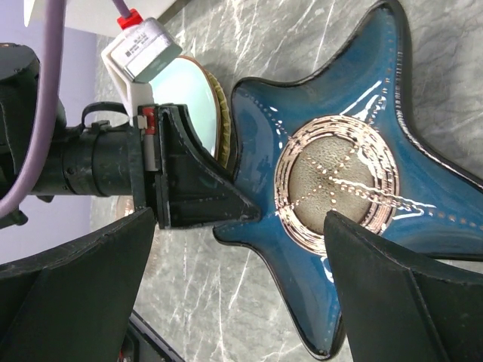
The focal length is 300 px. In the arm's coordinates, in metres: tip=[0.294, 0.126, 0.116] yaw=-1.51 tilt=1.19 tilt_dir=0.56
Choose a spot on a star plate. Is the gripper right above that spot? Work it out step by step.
Star plate: at (339, 173)
Going straight down, the gripper lands at: (353, 211)
Error right in the image ≈ -0.003 m
Error up in the image ≈ 0.027 m
Image right, in the arm's axes = (cos(yaw), sin(yaw)) = (cos(-1.51), sin(-1.51)) = (0.061, -0.998)
Image up, in the arm's axes = (-sin(yaw), cos(yaw)) = (0.998, 0.061)
Move = error right × image right + error up × image up = -0.003 × (0.061, -0.998) + 0.027 × (0.998, 0.061) = (0.027, 0.005) m
Goal = tip + move = (0.294, 0.126) + (0.027, 0.005) = (0.321, 0.131) m
Length of the move = √(0.027² + 0.005²) = 0.027 m
Lined up (within 0.02 m)? 0.027 ≥ 0.02, so no
